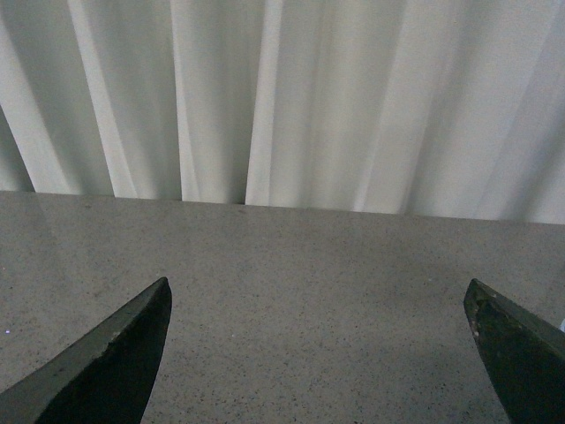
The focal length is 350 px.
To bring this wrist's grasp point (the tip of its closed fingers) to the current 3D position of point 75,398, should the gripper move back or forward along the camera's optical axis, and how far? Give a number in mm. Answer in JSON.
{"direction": "back", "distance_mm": 41}

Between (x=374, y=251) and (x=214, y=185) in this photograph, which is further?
(x=214, y=185)

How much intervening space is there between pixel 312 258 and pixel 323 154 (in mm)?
196

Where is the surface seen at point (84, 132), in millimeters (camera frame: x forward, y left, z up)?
(632, 358, 152)

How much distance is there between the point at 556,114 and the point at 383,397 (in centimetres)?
51.8

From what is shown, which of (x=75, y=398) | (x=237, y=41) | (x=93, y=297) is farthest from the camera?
(x=237, y=41)

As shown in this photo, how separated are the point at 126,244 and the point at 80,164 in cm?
22.7

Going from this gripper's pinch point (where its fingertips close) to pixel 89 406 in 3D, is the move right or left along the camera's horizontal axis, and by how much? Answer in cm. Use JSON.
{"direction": "left", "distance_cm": 4.5}

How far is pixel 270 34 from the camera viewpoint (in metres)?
0.491

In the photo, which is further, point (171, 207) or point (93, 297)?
point (171, 207)

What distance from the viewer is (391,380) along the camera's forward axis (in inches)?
14.22

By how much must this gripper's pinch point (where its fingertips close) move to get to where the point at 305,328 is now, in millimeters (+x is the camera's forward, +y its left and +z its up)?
(319, -19, -111)

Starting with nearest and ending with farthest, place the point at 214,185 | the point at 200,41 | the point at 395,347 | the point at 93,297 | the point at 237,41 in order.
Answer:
the point at 395,347, the point at 93,297, the point at 200,41, the point at 237,41, the point at 214,185

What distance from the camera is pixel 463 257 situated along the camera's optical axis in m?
0.548

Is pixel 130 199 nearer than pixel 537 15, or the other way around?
pixel 537 15

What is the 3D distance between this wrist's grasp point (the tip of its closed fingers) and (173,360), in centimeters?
33.3

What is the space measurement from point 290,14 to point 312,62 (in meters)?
0.074

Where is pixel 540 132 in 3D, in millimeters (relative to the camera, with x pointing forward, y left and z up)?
(564, -417, 137)

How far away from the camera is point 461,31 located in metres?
0.493

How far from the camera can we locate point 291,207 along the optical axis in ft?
2.215

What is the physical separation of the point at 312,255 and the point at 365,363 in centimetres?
19.8

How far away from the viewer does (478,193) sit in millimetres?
615

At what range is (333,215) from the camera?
65.4 cm

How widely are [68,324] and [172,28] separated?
16.11 inches

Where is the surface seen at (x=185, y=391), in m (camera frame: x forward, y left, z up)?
(0.348, 0.096, -0.173)

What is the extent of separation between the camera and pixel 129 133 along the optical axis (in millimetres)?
598

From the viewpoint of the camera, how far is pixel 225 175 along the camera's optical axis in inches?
25.70
